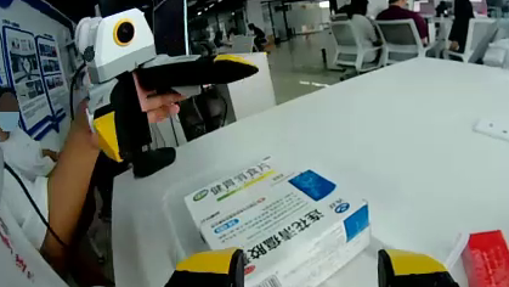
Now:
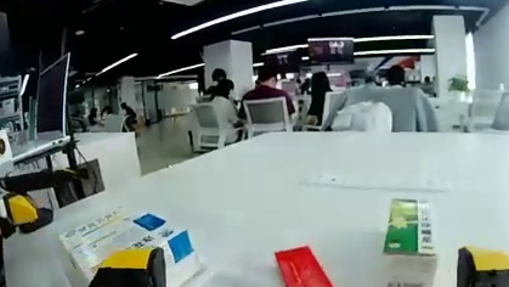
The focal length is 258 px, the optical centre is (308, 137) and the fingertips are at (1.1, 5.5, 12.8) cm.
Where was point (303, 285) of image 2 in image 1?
out of view
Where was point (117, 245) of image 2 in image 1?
[268, 220]
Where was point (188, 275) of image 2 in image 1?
[356, 252]
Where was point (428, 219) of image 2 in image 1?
out of view
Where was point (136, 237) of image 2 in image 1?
[297, 211]
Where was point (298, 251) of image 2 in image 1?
[491, 237]
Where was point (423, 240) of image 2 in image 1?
out of view
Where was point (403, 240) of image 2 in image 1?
out of view
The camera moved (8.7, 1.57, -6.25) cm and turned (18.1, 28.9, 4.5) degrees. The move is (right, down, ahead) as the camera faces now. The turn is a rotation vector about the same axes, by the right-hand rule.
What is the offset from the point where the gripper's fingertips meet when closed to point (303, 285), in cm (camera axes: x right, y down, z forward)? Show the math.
In image 1: out of view, so can't triangulate
Depth by eye ≈ 20.8 cm
Right of the camera ≈ -0.5 cm
Down from the camera ≈ 13.5 cm
From the fingertips = (right, down, depth) - fingertips = (-0.5, 13.5, 20.8) - (1.1, 5.5, 12.8) = (-1.6, 8.0, 8.0) cm
Between the fingers? no
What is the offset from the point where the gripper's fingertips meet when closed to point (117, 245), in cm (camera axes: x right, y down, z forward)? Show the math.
In image 1: (268, 220)
Lens distortion: too large to triangulate
Depth by eye ≈ 19.1 cm
Right of the camera ≈ -19.4 cm
Down from the camera ≈ 10.9 cm
From the fingertips = (right, down, depth) - fingertips = (-19.4, 10.9, 19.1) - (1.1, 5.5, 12.8) = (-20.5, 5.4, 6.3) cm
Between the fingers? no
